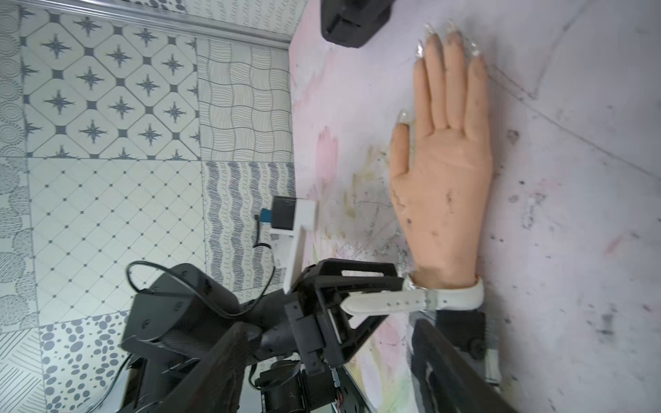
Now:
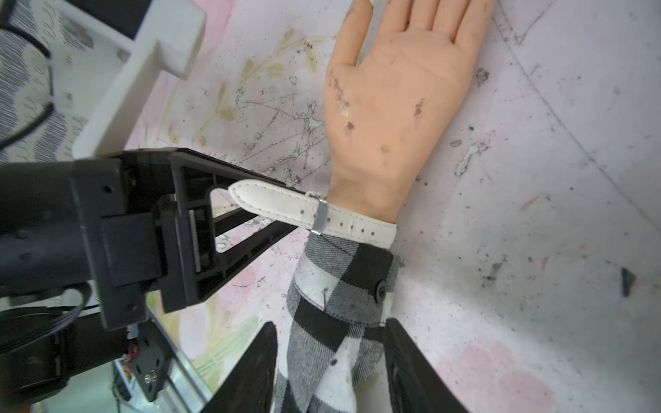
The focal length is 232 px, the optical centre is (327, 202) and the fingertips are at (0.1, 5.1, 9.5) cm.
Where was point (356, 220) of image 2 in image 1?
[427, 294]
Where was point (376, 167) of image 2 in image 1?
[433, 248]
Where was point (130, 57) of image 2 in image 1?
[293, 238]
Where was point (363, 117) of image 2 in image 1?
[415, 213]
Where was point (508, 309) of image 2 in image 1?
[646, 371]
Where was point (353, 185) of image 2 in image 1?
[423, 264]
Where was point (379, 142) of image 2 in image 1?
[430, 229]
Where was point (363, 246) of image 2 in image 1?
[442, 312]
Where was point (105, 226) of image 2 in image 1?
[298, 324]
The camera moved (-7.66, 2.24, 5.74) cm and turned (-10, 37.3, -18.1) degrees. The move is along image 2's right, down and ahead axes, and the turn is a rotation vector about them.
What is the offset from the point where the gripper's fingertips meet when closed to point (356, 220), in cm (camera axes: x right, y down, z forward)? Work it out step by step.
In image 1: (427, 294)
Lens distortion: small
Without the rotation = (427, 294) rotated by (10, -37.3, 18.1) degrees = (245, 249)
Parallax in x = 245 - 356 = -111 px
Pixels from centre = 245 - 327 = -82 px
Depth = (focal length · move right - pixels from centre · move ahead) / parallax = (232 · (-7.66) - (-82) · 5.74) / (-111) = (-1777.12 - (-470.68)) / (-111) = -1306.44 / (-111) = 11.8 cm
Right of the camera = (x - centre x) · depth / focal length = (356 - 327) · 11.8 / 232 = 1.5 cm
Down from the camera = (y - centre y) · depth / focal length = (220 - 202) · 11.8 / 232 = 0.9 cm
Offset = (right, down, depth) - fingertips = (1.5, 0.9, 11.8) - (0.1, 5.1, 9.5) = (1.4, -4.2, 2.3) cm
Would closing now pinch that exact spot? no
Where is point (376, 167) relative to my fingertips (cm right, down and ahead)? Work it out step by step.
In image 1: (433, 248)
Lens distortion: small
Without the rotation = (433, 248) rotated by (10, -37.3, 18.1) degrees = (264, 210)
Parallax in x = 264 - 376 = -112 px
Pixels from centre = 264 - 327 = -63 px
Depth = (focal length · move right - pixels from centre · move ahead) / parallax = (232 · (-7.66) - (-63) · 5.74) / (-112) = (-1777.12 - (-361.62)) / (-112) = -1415.5 / (-112) = 12.6 cm
Right of the camera = (x - centre x) · depth / focal length = (376 - 327) · 12.6 / 232 = 2.7 cm
Down from the camera = (y - centre y) · depth / focal length = (167 - 202) · 12.6 / 232 = -1.9 cm
Offset = (right, down, depth) - fingertips = (2.7, -1.9, 12.6) - (0.1, 5.1, 9.5) = (2.6, -7.0, 3.1) cm
Would closing now pinch that exact spot? no
